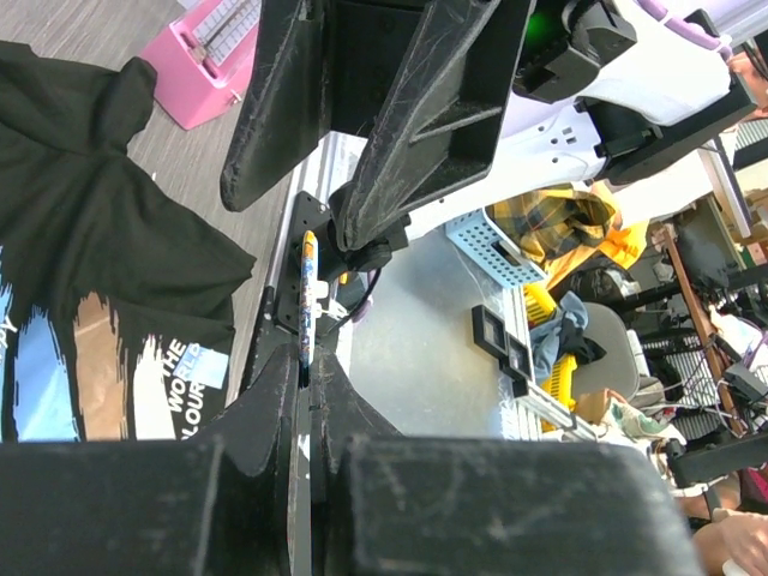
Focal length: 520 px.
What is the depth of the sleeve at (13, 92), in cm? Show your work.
Physical span ≈ 7.2 cm
Edges: (9, 126), (20, 44)
Span in pixels = √((20 − 9)² + (126 − 44)²) = 83 px
Distance from the camera = focal length × physical span / span in pixels = 520 × 7.2 / 83 = 45.1 cm
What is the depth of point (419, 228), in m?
0.53
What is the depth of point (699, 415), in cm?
268.3
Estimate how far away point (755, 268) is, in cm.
328.0
